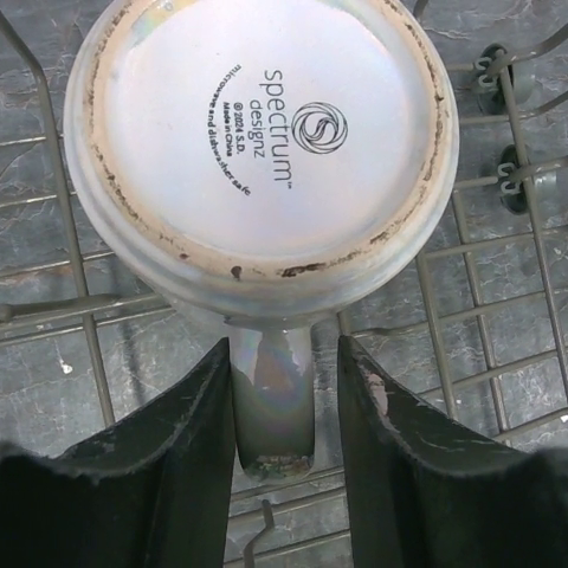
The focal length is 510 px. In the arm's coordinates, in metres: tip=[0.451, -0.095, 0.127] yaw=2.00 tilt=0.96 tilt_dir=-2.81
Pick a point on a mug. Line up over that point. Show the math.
Mug: pixel (259, 113)
Going straight down, the gripper lands at: (287, 349)
Error right in the picture ≈ -0.012 m
Error up in the picture ≈ 0.052 m
Picture right, in the arm's axes = (cos(yaw), sin(yaw)) = (cos(2.00), sin(2.00)) = (-0.416, 0.909)
Picture up, in the arm's axes = (-sin(yaw), cos(yaw)) = (-0.909, -0.416)
Move = error right * picture right + error up * picture up = -0.012 * (-0.416, 0.909) + 0.052 * (-0.909, -0.416) = (-0.042, -0.033) m
Target = tip + move = (0.451, -0.095) + (-0.042, -0.033) = (0.409, -0.128) m
Length of the move = sqrt((-0.042)^2 + (-0.033)^2) = 0.053 m
Lined up to begin with (within 0.02 m)? 0.053 >= 0.02, so no
